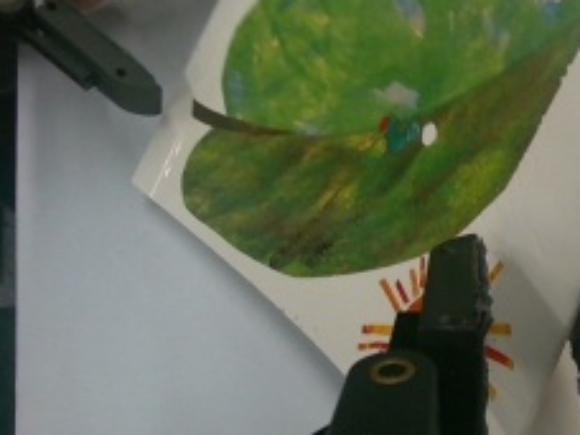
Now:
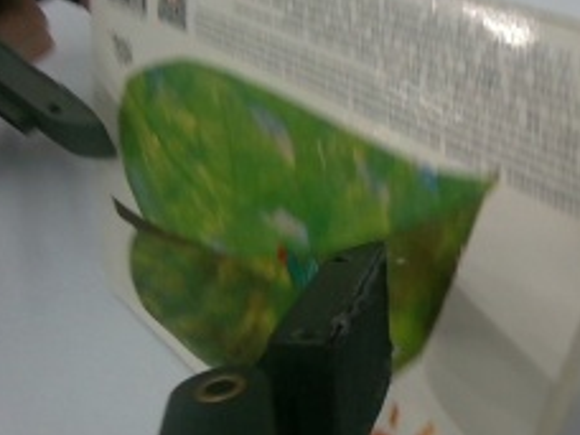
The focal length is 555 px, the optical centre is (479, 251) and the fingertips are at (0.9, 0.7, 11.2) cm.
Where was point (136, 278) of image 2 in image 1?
[188, 178]
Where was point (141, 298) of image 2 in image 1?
[186, 199]
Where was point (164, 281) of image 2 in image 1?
[229, 175]
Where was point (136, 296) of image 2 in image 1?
[180, 197]
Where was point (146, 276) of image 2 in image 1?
[204, 173]
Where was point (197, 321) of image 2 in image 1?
[257, 211]
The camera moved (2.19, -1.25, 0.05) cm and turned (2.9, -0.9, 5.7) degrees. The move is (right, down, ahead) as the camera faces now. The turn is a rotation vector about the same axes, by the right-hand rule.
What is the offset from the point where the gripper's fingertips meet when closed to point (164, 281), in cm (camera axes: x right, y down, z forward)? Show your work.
Same point in image 1: (229, 175)
Lens distortion: small
Corrected for the turn = (229, 175) rotated by (-2.9, 0.9, -5.7) degrees = (236, 228)
Disparity in x = 236 − 164 = 72 px
Pixels from centre = 236 − 479 = -243 px
Depth = (focal length × move right − pixels from centre × move ahead) ÷ disparity = (555 × 2.19 − (-243) × 0.05) ÷ 72 = (1215.45 − (-12.15)) ÷ 72 = 1227.6 ÷ 72 = 17.0 cm
Right of the camera = (x − centre x) × depth ÷ focal length = (164 − 479) × 17.0 ÷ 555 = -9.6 cm
Down from the camera = (y − centre y) × depth ÷ focal length = (281 − 251) × 17.0 ÷ 555 = 0.9 cm
Offset = (right, down, depth) − fingertips = (-9.6, 0.9, 17.0) − (0.9, 0.7, 11.2) = (-10.5, 0.2, 5.8) cm
If I closed now, would that point be between the fingertips? no
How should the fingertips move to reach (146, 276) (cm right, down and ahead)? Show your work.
Same point in image 1: (204, 173)
Lens distortion: small
Corrected for the turn = (204, 173) rotated by (-2.9, 0.9, -5.7) degrees = (211, 229)
Disparity in x = 211 − 146 = 65 px
Pixels from centre = 211 − 479 = -268 px
Depth = (focal length × move right − pixels from centre × move ahead) ÷ disparity = (555 × 2.19 − (-268) × 0.05) ÷ 65 = (1215.45 − (-13.4)) ÷ 65 = 1228.85 ÷ 65 = 18.9 cm
Right of the camera ≈ -11.5 cm
Down from the camera ≈ 0.9 cm
Offset = (right, down, depth) − fingertips = (-11.5, 0.9, 18.9) − (0.9, 0.7, 11.2) = (-12.4, 0.2, 7.7) cm
If I closed now, would that point be between the fingertips? no
